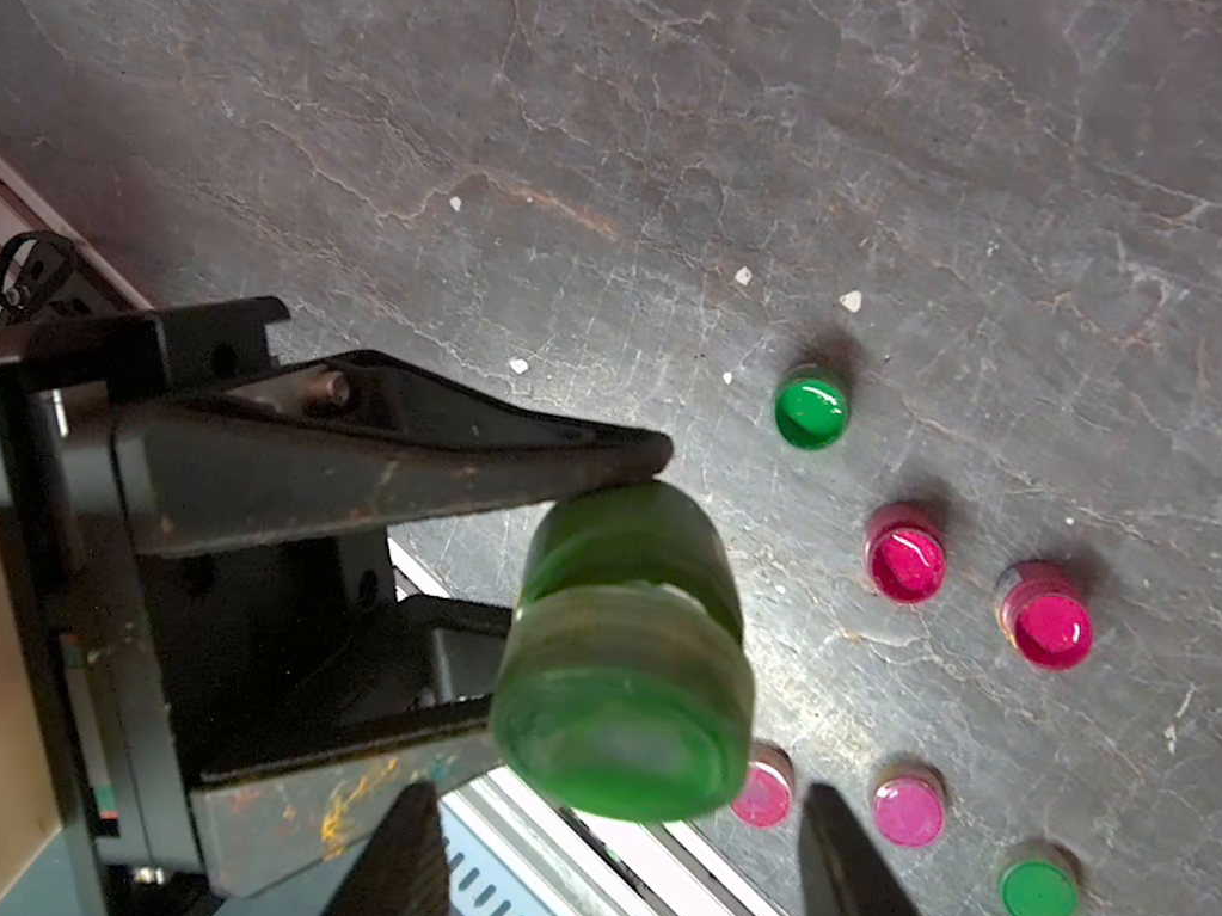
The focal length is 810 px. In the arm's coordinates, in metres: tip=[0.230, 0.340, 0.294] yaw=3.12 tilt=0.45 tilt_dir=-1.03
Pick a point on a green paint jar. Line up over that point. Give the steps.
Green paint jar: pixel (621, 707)
Spot straight below the gripper: (645, 806)
Offset right in the picture ≈ -0.002 m
Offset up in the picture ≈ 0.013 m
Picture right, in the arm's axes = (cos(yaw), sin(yaw)) = (cos(3.12), sin(3.12)) = (-1.000, 0.022)
Picture up, in the arm's axes = (-sin(yaw), cos(yaw)) = (-0.022, -1.000)
Move = offset right * picture right + offset up * picture up = -0.002 * (-1.000, 0.022) + 0.013 * (-0.022, -1.000) = (0.002, -0.013) m
Goal = tip + move = (0.230, 0.340) + (0.002, -0.013) = (0.232, 0.327) m
Distance to move = sqrt(0.002^2 + (-0.013)^2) = 0.013 m
Lined up to begin with (within 0.02 m)? 0.013 < 0.02, so yes
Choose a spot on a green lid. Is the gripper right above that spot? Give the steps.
Green lid: pixel (812, 404)
Spot straight below the gripper: (645, 806)
Offset right in the picture ≈ 0.013 m
Offset up in the picture ≈ 0.021 m
Picture right, in the arm's axes = (cos(yaw), sin(yaw)) = (cos(3.12), sin(3.12)) = (-1.000, 0.022)
Picture up, in the arm's axes = (-sin(yaw), cos(yaw)) = (-0.022, -1.000)
Move = offset right * picture right + offset up * picture up = 0.013 * (-1.000, 0.022) + 0.021 * (-0.022, -1.000) = (-0.013, -0.021) m
Goal = tip + move = (0.230, 0.340) + (-0.013, -0.021) = (0.217, 0.319) m
Distance to move = sqrt((-0.013)^2 + (-0.021)^2) = 0.025 m
Lined up (within 0.02 m)? 0.025 >= 0.02, so no
